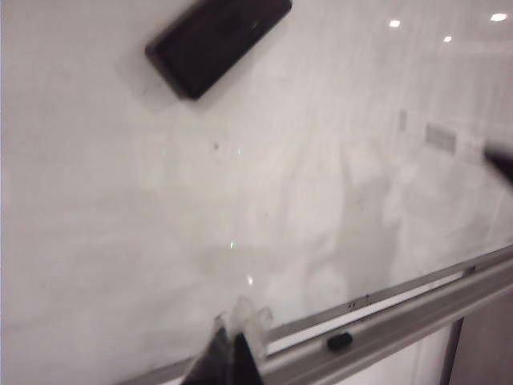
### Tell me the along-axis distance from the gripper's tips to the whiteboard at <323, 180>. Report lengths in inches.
12.6

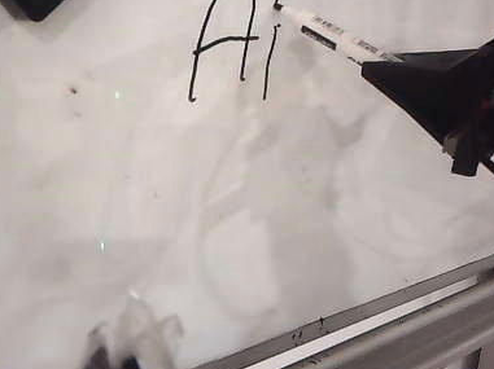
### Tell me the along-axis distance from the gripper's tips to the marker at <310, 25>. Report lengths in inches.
13.3

